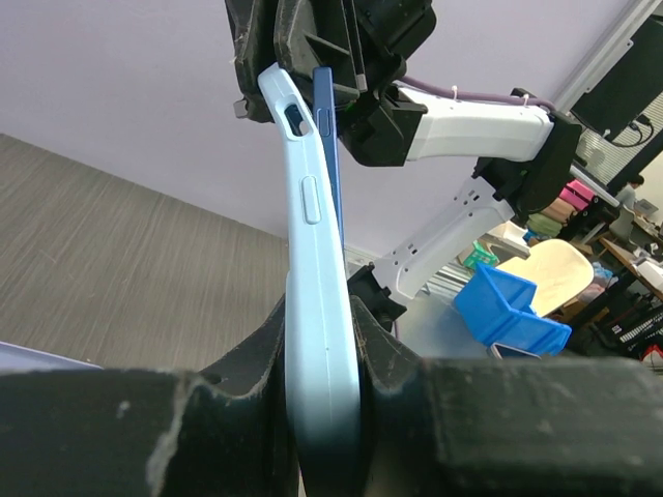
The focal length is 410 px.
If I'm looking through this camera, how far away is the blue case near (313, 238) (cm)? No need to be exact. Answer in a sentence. The blue case near (313, 238) sits 10 centimeters from the camera.
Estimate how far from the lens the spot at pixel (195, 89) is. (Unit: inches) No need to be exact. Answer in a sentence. The z-distance from the camera to the spot at pixel (195, 89) is 26 inches.
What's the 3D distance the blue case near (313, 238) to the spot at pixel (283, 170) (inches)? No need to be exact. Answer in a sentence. The vector from the blue case near (313, 238) to the spot at pixel (283, 170) has a length of 28 inches.
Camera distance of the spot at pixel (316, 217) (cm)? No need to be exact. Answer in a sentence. The distance between the lens and the spot at pixel (316, 217) is 10 centimeters.
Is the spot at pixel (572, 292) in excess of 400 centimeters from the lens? No
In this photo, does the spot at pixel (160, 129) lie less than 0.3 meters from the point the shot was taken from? No
